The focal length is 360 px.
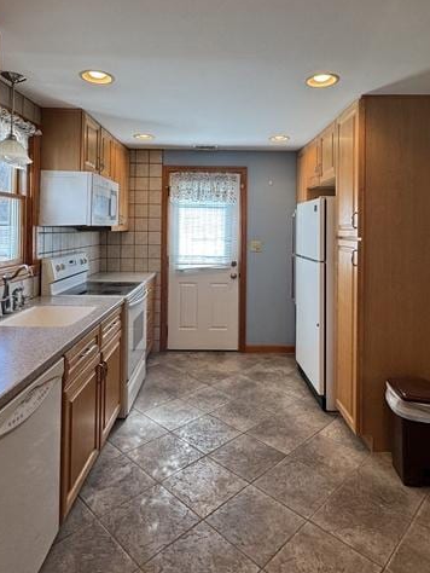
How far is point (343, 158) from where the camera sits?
2.54m

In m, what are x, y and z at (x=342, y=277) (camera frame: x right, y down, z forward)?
(0.94, -0.09, 2.71)

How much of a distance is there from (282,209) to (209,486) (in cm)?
277

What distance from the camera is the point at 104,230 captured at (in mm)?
3971

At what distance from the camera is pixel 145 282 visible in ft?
11.2

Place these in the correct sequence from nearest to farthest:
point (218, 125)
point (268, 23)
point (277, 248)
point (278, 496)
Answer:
point (268, 23)
point (278, 496)
point (218, 125)
point (277, 248)

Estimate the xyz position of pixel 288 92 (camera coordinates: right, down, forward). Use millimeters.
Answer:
(457, -1218, 2089)

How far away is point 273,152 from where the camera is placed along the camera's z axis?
12.8 feet

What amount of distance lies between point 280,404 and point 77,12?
116 inches

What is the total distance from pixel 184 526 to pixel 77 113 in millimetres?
2592

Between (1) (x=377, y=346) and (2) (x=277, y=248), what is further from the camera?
(2) (x=277, y=248)

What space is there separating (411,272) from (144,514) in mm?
2042

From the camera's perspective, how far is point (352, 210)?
2.44 metres

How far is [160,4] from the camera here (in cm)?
120

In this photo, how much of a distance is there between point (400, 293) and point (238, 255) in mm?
1999

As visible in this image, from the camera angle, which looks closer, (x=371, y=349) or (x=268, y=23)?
(x=268, y=23)

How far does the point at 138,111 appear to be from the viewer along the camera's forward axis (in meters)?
2.51

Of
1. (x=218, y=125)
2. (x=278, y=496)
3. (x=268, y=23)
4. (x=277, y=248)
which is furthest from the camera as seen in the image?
(x=277, y=248)

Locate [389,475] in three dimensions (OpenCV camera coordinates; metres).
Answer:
(1.02, 1.07, 2.34)

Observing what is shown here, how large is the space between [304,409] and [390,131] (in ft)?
7.13

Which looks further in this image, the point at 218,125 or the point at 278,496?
the point at 218,125

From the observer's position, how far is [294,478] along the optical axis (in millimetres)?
2310

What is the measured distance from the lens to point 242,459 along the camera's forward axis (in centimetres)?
245
